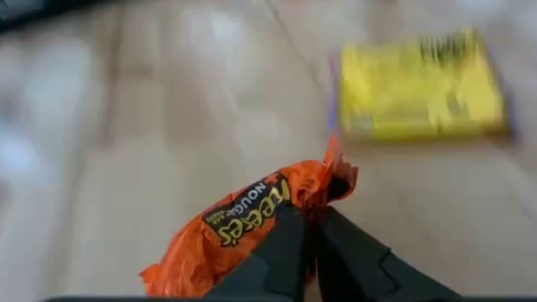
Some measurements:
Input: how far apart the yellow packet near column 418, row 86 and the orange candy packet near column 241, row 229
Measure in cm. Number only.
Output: 11.1
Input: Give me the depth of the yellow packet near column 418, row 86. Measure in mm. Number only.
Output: 167
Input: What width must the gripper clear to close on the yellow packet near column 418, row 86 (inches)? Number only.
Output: 3.0
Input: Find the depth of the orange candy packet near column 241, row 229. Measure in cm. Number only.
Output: 10.8
